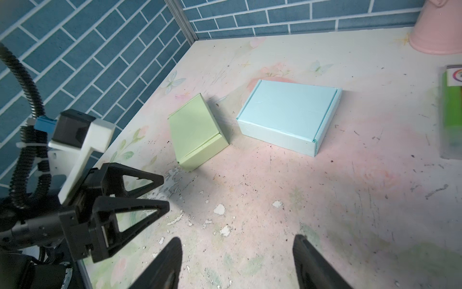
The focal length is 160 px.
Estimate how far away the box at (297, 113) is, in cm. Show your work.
True span: about 15.4 cm
Opposite edges: (248, 98), (329, 123)
Apparent span = sqrt((329 - 248)^2 + (123 - 98)^2) = 85 px
Depth = focal length * true span / apparent span = 160 * 15.4 / 85 = 29.0 cm
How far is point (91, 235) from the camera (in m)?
0.169
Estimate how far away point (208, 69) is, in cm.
53.3
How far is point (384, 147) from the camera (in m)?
0.239
